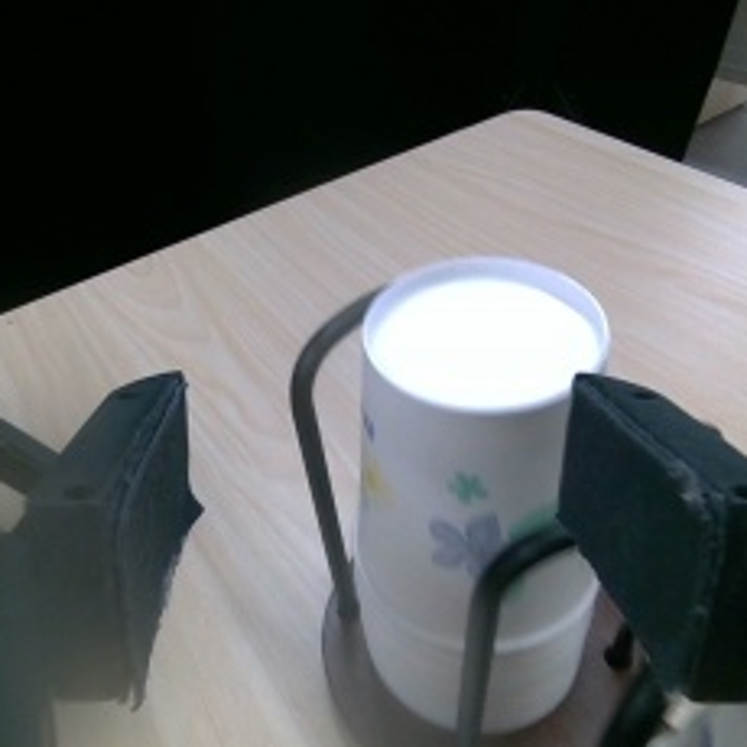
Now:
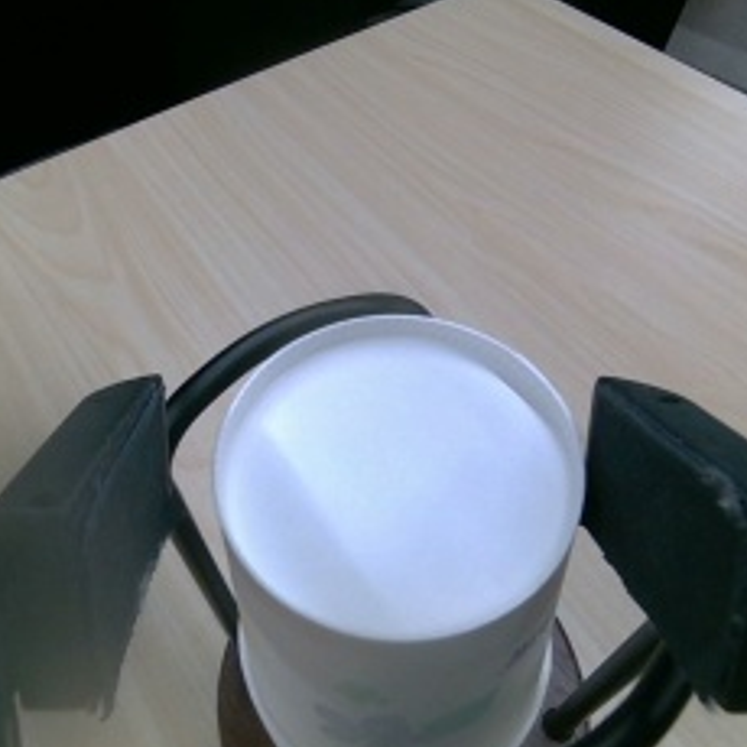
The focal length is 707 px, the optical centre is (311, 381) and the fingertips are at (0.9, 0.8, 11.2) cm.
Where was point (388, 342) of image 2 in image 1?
[444, 281]
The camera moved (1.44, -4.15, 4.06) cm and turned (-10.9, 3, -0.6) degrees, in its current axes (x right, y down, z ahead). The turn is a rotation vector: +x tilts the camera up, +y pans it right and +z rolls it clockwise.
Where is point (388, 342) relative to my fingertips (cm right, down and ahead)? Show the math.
Same point in image 1: (444, 281)
Lens distortion: small
Corrected for the turn = (444, 281) rotated by (10.9, -3, 0.6) degrees = (413, 141)
Parallax in y = 141 - 342 = -201 px
Pixels from centre = 141 - 381 = -240 px
Depth = (focal length * move down - pixels from centre * move ahead) / parallax = (707 * (-4.15) - (-240) * 4.06) / (-201) = (-2934.05 - (-974.4)) / (-201) = -1959.65 / (-201) = 9.7 cm
Right of the camera = (x - centre x) * depth / focal length = (388 - 311) * 9.7 / 707 = 1.1 cm
Down from the camera = (y - centre y) * depth / focal length = (342 - 381) * 9.7 / 707 = -0.5 cm
From the fingertips = (right, down, depth) - fingertips = (1.1, -0.5, 9.7) - (0.9, 0.8, 11.2) = (0.2, -1.3, -1.5) cm
If I closed now, would that point be between the fingertips? maybe
